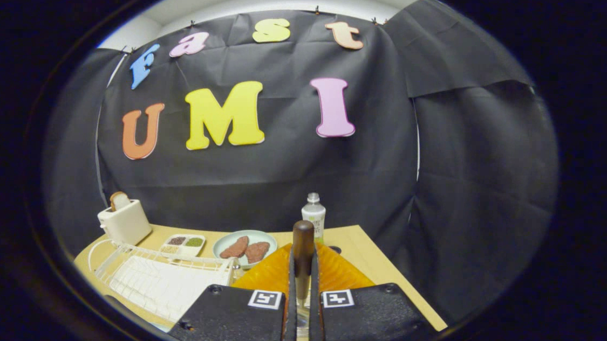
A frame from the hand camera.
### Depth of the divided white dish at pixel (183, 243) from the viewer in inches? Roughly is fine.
~18 inches.

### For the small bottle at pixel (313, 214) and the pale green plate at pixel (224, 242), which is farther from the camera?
The pale green plate.

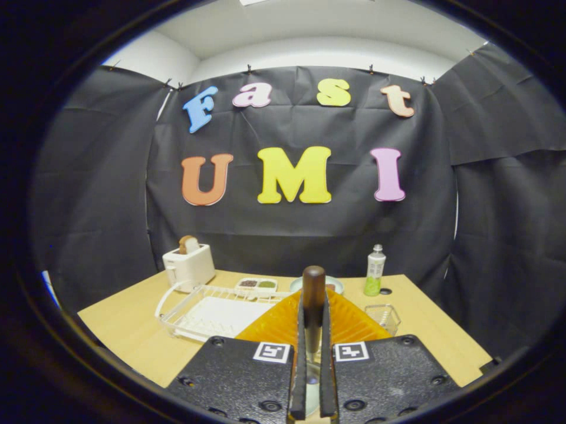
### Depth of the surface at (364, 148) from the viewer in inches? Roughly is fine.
~33 inches.

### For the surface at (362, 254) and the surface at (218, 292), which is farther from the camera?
The surface at (362, 254).

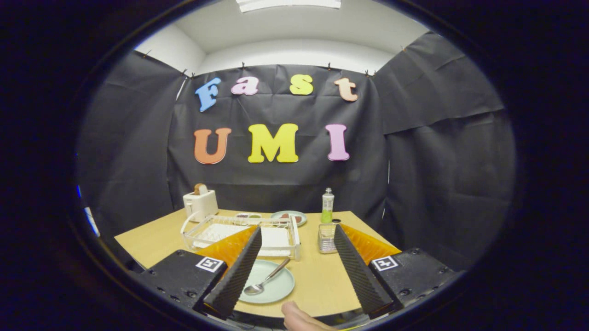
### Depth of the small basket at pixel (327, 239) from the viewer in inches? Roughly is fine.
~17 inches.

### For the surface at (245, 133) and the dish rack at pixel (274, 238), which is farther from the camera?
The surface at (245, 133).

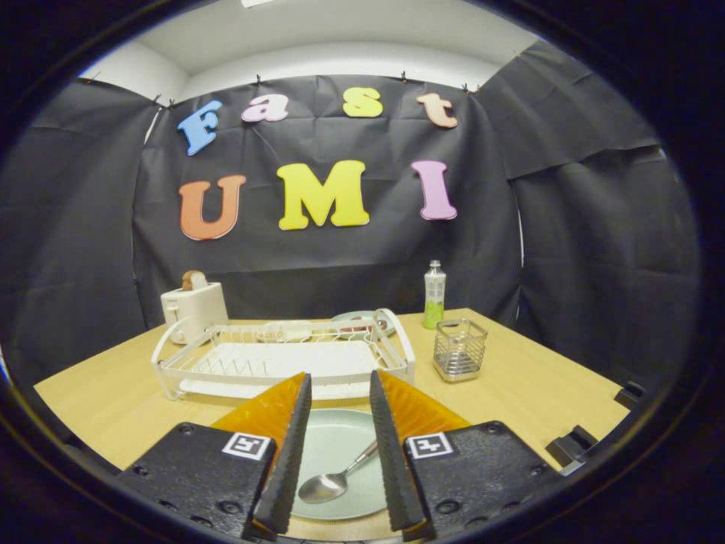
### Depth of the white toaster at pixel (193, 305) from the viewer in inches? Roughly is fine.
~20 inches.

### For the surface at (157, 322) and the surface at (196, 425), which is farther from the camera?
The surface at (157, 322).

